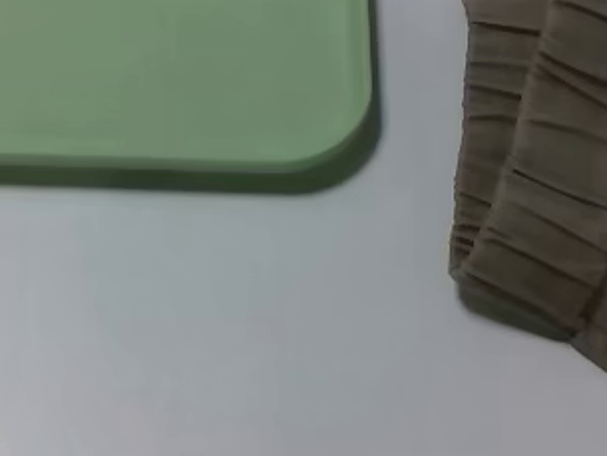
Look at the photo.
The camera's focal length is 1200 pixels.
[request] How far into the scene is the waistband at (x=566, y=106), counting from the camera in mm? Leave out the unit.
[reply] 397
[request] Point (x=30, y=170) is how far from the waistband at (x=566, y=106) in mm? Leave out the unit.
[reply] 176
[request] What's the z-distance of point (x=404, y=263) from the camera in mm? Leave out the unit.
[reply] 390
